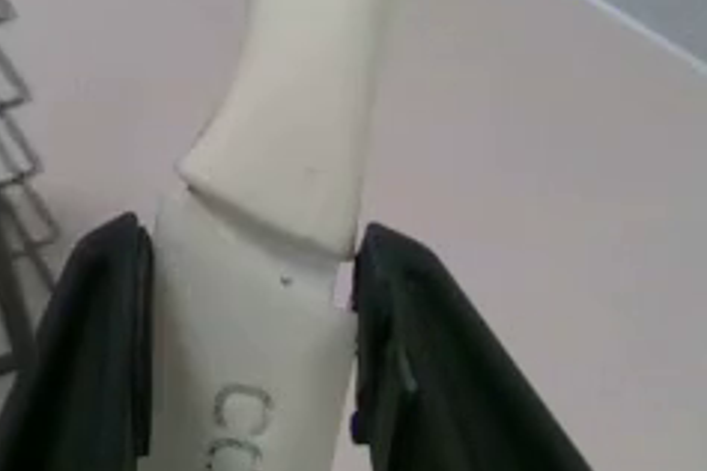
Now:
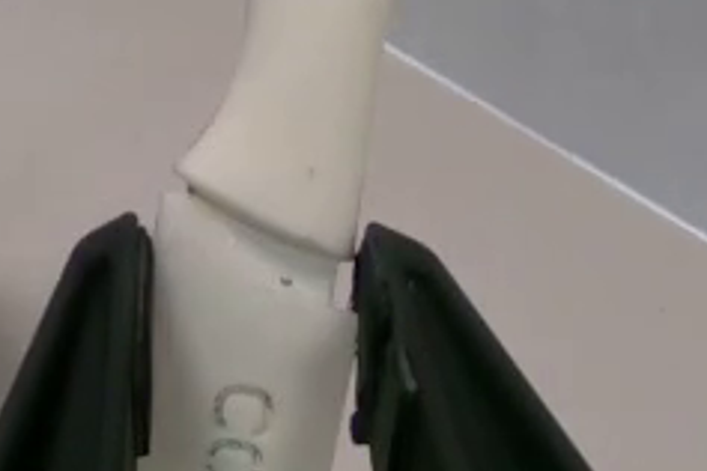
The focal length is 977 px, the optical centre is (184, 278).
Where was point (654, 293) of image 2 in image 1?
out of view
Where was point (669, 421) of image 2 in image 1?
out of view
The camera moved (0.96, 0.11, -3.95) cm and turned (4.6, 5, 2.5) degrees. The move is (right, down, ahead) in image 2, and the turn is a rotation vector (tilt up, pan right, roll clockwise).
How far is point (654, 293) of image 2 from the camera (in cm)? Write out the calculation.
In image 1: out of view, so can't triangulate
Depth ≈ 50.2 cm
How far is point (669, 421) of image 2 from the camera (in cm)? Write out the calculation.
In image 1: out of view, so can't triangulate
Depth ≈ 44.5 cm
